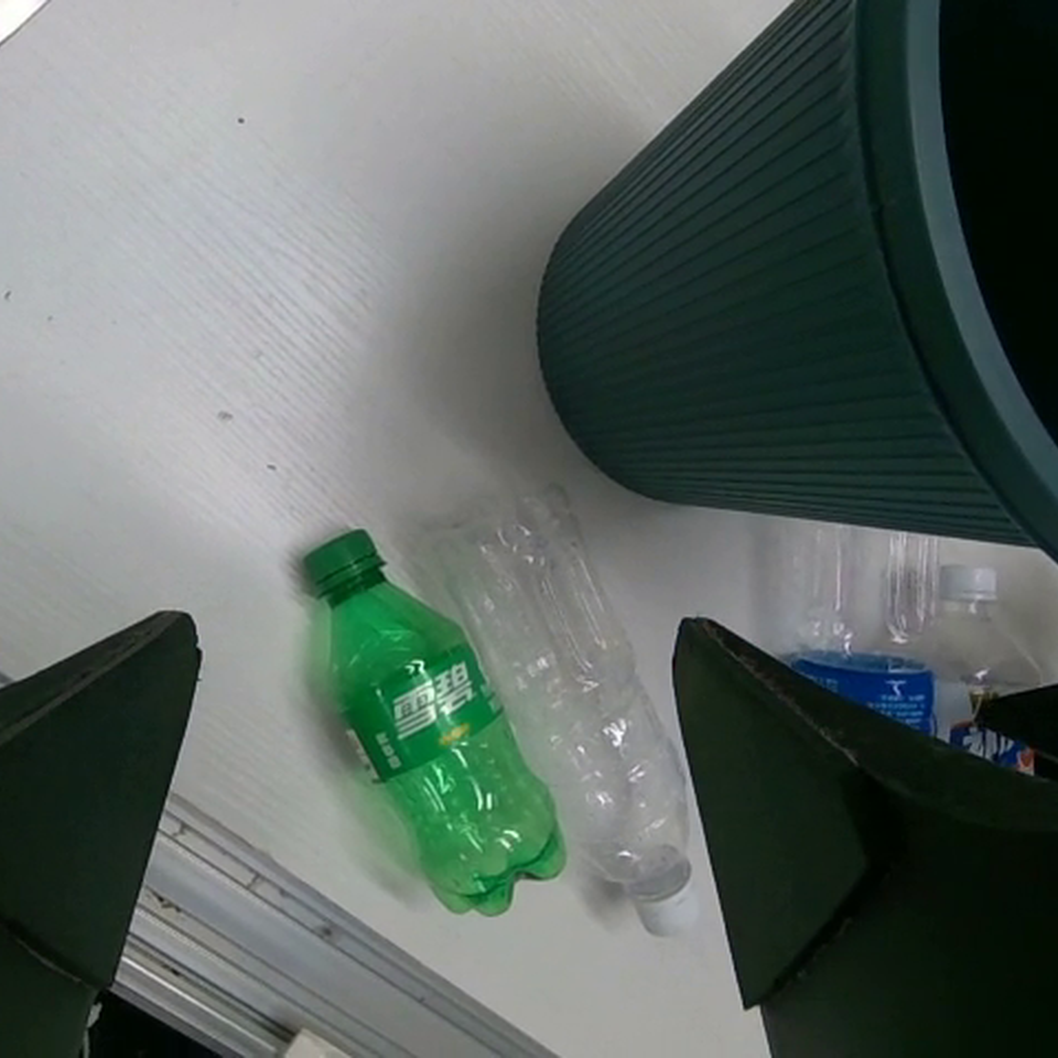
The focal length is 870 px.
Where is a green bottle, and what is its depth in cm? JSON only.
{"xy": [430, 732], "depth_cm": 33.2}
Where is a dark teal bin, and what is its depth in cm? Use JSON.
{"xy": [878, 292], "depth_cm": 18.5}
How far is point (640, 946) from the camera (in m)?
0.429
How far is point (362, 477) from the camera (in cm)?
37.9
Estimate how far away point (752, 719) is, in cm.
11.3
